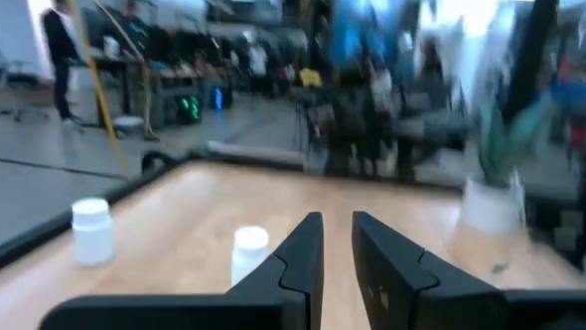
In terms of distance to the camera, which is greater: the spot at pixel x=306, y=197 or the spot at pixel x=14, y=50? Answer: The spot at pixel x=14, y=50 is deeper.
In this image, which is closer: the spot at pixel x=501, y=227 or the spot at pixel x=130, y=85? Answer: The spot at pixel x=501, y=227 is nearer the lens.
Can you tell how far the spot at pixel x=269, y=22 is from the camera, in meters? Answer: The depth is 4.32 meters.
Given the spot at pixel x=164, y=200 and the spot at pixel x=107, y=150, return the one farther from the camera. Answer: I'd go with the spot at pixel x=107, y=150.
